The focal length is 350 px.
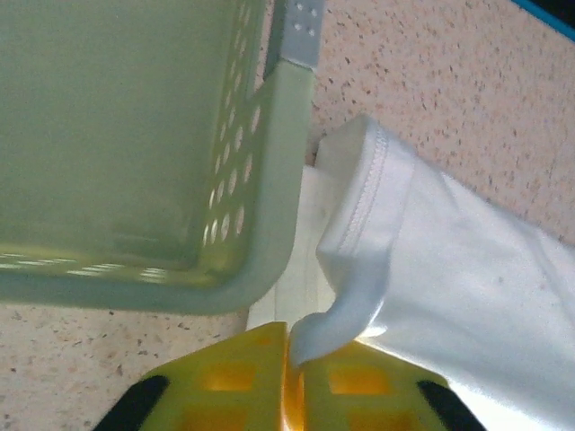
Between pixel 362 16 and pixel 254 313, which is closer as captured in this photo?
pixel 254 313

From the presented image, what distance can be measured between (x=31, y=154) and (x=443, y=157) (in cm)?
21.3

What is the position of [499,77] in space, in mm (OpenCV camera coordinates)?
(149, -97, 243)

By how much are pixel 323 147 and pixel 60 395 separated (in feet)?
0.51

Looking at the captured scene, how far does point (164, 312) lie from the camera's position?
0.07 m

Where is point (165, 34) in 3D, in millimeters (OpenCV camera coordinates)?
(-57, -85, 164)

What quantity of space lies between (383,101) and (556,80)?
166mm

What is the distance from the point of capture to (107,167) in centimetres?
14.8

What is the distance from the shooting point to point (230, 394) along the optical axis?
59mm

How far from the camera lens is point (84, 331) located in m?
0.14

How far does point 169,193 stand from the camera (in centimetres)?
15.4

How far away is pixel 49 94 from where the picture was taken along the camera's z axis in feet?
0.47

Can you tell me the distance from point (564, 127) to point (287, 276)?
24.8cm

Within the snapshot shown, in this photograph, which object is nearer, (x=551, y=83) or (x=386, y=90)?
(x=386, y=90)

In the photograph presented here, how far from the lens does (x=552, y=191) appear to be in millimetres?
245

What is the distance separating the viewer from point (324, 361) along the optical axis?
0.230ft

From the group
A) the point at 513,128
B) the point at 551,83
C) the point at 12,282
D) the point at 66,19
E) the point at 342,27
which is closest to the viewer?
the point at 12,282

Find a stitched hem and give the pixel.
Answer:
(377, 180)
